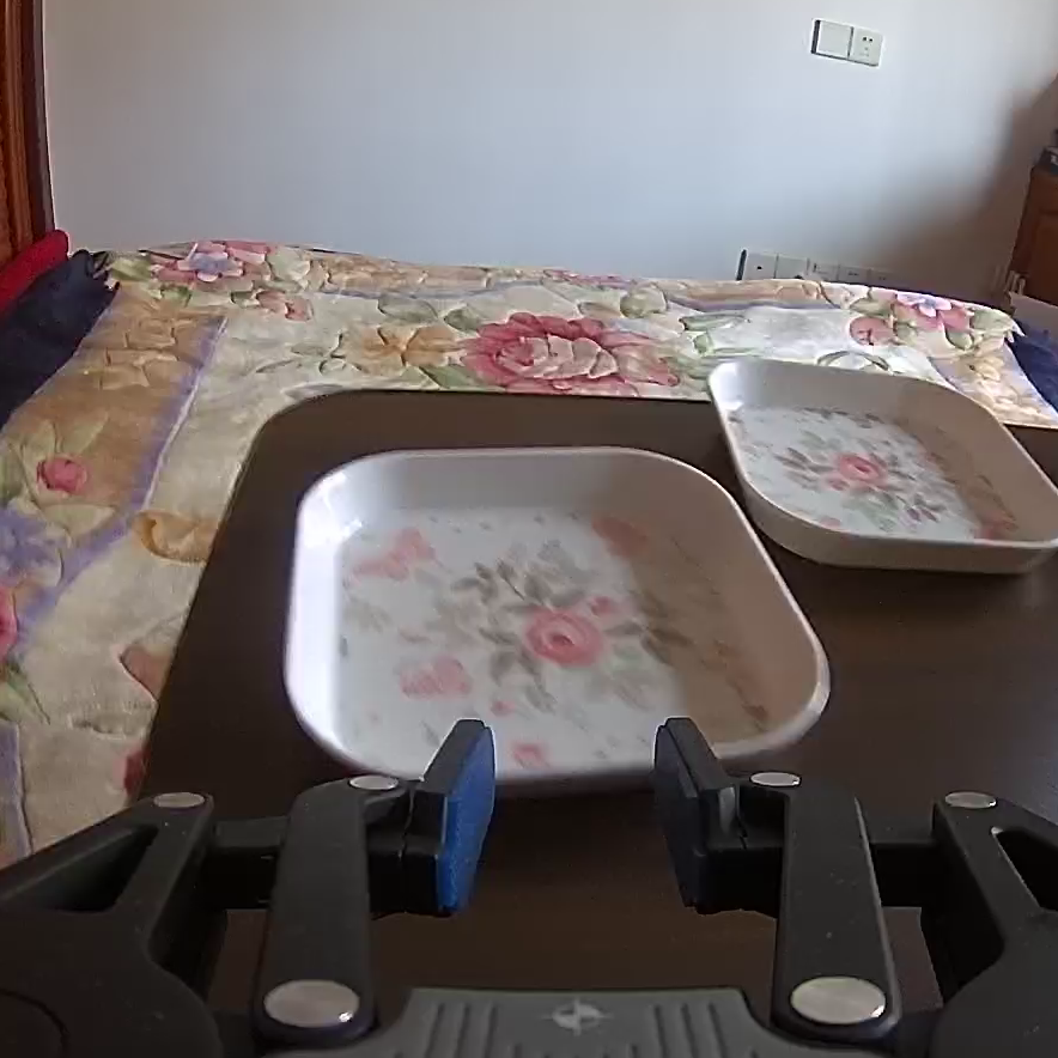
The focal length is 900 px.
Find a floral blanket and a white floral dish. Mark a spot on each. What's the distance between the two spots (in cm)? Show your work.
Floral blanket: at (23, 604), depth: about 53.8 cm
White floral dish: at (569, 600), depth: about 28.2 cm
Difference in the image plane: about 38.8 cm
Depth difference = 53.8 - 28.2 = 25.6 cm
Total distance = sqrt(difference in the image plane^2 + depth difference^2) = sqrt(38.8^2 + 25.6^2) = 46.5 cm
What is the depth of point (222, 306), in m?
1.009
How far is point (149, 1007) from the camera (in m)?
0.056
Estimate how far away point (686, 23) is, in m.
1.680
